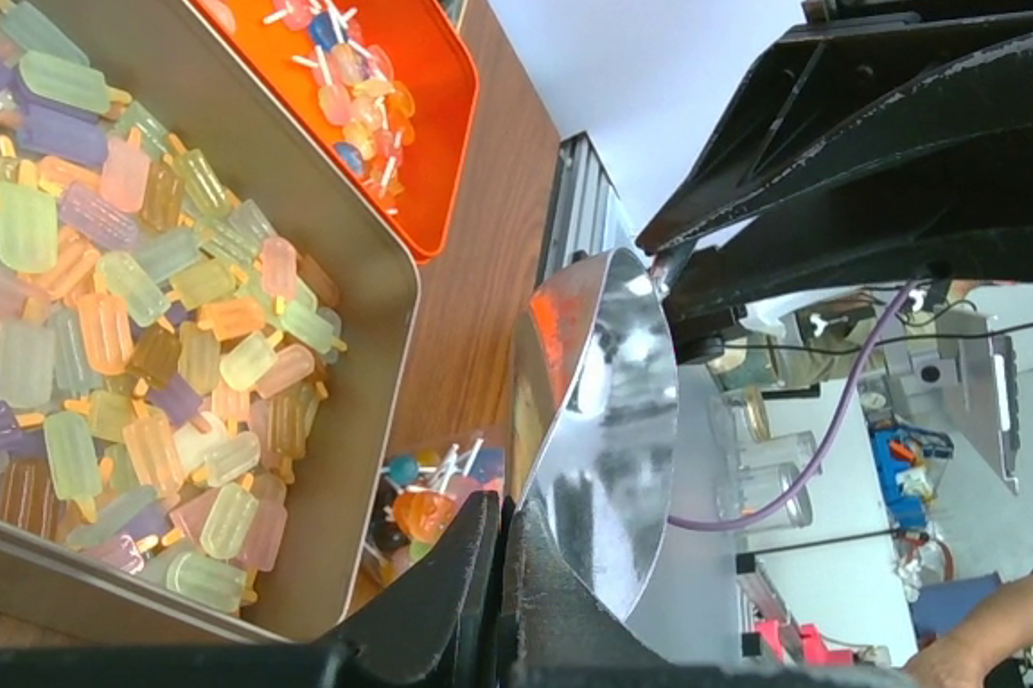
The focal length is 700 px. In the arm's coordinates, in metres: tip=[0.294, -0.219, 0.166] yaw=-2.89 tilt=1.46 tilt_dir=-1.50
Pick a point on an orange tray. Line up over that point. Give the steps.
Orange tray: pixel (403, 18)
Spot straight below the gripper: (106, 595)
Offset right in the image ~ 0.056 m
Offset up in the image ~ 0.351 m
Image right, in the arm's axes = (cos(yaw), sin(yaw)) = (cos(-2.89), sin(-2.89)) = (-0.969, -0.249)
Image up, in the arm's axes = (-sin(yaw), cos(yaw)) = (0.249, -0.969)
Move = offset right * image right + offset up * image up = 0.056 * (-0.969, -0.249) + 0.351 * (0.249, -0.969) = (0.033, -0.354) m
Goal = tip + move = (0.294, -0.219) + (0.033, -0.354) = (0.327, -0.573) m
Distance to move = sqrt(0.033**2 + (-0.354)**2) = 0.356 m
Lined up to begin with (within 0.02 m)? 0.356 >= 0.02, so no
